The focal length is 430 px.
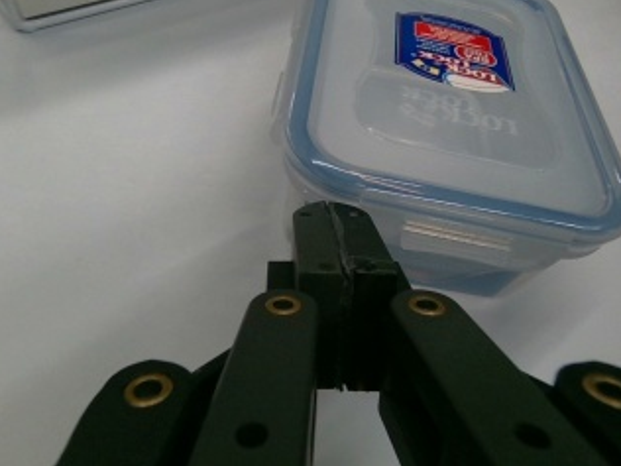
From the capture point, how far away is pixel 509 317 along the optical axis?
152mm

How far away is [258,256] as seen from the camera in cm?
14.5

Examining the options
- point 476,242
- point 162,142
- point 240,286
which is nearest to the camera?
point 476,242

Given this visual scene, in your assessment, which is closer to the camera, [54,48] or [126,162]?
[126,162]

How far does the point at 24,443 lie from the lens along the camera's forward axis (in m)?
0.10

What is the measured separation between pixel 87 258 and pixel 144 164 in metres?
0.04

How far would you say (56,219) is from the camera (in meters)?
0.14

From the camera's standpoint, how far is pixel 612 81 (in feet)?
0.82

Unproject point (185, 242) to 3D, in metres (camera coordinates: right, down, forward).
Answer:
(-0.042, 0.003, 0.142)

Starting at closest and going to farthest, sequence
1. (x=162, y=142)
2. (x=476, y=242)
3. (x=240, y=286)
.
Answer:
(x=476, y=242) < (x=240, y=286) < (x=162, y=142)

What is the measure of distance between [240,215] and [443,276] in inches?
2.85

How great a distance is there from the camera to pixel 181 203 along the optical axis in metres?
0.15

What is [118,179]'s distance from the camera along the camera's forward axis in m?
0.15

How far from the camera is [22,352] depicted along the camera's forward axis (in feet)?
0.37

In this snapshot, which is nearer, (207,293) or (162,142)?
(207,293)

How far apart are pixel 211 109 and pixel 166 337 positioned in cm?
10.0

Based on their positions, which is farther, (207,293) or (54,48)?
(54,48)

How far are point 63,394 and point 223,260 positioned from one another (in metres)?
0.06

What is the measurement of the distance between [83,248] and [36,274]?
15 mm

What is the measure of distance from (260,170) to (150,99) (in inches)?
2.29

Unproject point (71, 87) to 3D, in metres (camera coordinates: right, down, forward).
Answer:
(-0.099, -0.060, 0.170)

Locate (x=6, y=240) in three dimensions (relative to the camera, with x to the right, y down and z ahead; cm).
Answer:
(-9.7, 0.2, 13.0)

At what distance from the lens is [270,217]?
155 mm
